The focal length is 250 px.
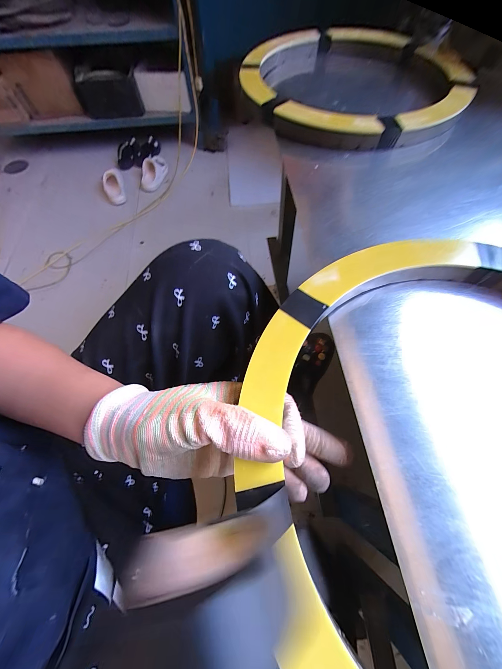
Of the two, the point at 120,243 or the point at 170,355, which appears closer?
the point at 170,355

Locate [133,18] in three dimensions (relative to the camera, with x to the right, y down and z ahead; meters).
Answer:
(-0.473, -1.271, 0.993)

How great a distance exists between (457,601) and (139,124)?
194.1cm

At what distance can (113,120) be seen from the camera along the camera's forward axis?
1.345 m

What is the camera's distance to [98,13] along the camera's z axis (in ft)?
3.436

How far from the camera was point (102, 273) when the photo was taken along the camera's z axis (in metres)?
1.177

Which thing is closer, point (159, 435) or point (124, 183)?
point (159, 435)

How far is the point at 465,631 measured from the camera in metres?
0.137

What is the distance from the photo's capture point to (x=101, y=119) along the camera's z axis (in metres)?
1.338

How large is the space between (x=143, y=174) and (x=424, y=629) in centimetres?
171.4

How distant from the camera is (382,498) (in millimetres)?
167

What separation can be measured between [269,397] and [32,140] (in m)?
2.124

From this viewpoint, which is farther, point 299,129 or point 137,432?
point 299,129

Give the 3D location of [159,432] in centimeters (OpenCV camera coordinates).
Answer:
(-5.9, 6.3, 15.8)

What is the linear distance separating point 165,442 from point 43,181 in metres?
2.037

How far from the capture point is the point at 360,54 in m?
0.451

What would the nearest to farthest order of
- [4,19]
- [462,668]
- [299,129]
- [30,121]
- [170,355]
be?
[462,668]
[170,355]
[299,129]
[4,19]
[30,121]

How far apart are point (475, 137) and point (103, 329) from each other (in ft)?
1.788

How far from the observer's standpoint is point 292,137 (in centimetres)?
35.0

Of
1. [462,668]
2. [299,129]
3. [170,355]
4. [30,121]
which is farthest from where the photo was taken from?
[30,121]

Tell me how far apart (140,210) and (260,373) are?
152.7 centimetres

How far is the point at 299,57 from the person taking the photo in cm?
45.1

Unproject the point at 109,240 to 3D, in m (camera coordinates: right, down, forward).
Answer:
(-0.702, -0.466, 1.229)
